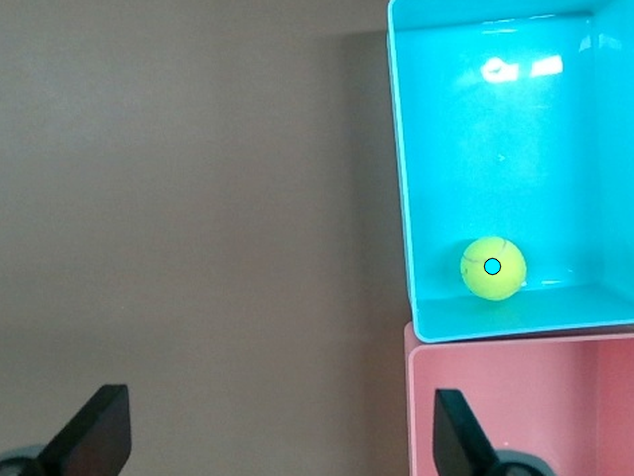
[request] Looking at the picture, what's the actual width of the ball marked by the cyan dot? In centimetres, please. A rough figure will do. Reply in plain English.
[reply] Around 7 centimeters, I'd say.
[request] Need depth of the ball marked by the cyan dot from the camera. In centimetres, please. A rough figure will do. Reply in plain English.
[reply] 55 centimeters.
